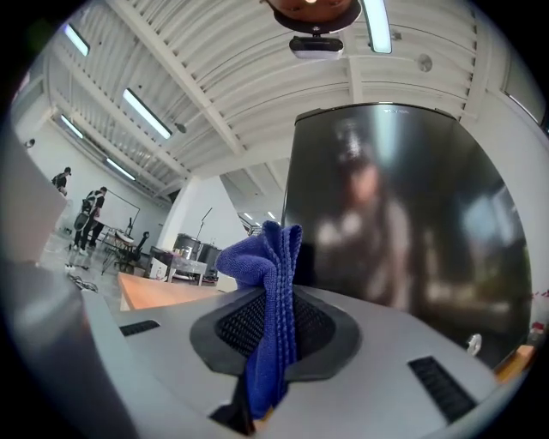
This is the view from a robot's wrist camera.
What distance separates point (183, 171) from the camera? Depth: 285 centimetres.
Distance of point (348, 199) from the lens? Approximately 12 centimetres.
Depth estimate for point (207, 219), please. Point (207, 219) sits about 311 centimetres away.
From where the camera stands, is point (256, 247) or point (260, 295) closer? Point (260, 295) is closest.
What's the as-the-crow-flies distance from point (270, 249) to point (348, 199)? Roughly 9 centimetres.
Please tell me the depth of point (193, 158) as seen from the camera. It's roughly 262 centimetres from the lens.
Judge whether point (270, 249) lies more than 23 centimetres away from the camera. no
What distance is there between point (193, 158) and point (256, 247)? That's roughly 361 centimetres.
